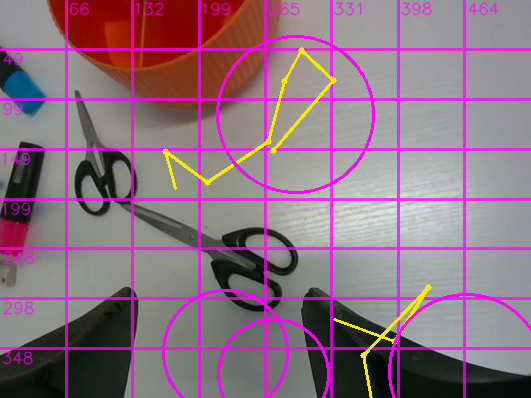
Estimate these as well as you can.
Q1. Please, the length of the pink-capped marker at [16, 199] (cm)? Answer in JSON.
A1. {"result_cm": 10.3}

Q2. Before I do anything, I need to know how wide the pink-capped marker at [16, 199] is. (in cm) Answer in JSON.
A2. {"result_cm": 2.5}

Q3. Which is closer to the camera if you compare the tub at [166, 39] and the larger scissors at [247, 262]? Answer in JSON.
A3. {"result": "tub"}

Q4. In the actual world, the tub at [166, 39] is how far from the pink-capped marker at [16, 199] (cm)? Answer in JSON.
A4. {"result_cm": 19.9}

